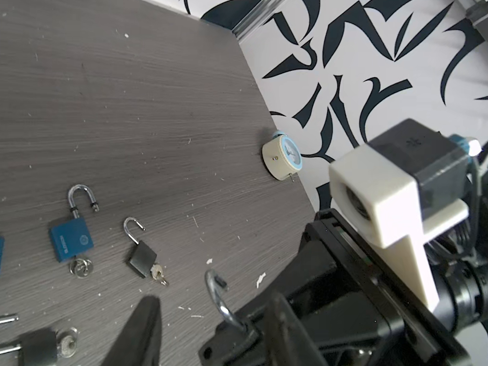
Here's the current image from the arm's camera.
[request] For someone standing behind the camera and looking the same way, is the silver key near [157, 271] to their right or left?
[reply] left
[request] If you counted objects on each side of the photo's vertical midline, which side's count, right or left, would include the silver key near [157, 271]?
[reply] left
